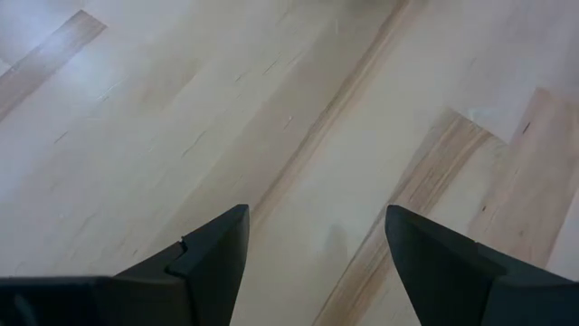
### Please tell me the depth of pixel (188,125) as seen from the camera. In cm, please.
16.3 cm

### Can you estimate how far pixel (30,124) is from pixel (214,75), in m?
0.102 m

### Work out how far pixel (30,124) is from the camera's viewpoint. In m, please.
0.156 m

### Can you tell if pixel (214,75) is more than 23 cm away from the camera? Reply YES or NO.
NO

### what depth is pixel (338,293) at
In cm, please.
14.6 cm

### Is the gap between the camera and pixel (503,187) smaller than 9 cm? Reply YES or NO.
NO

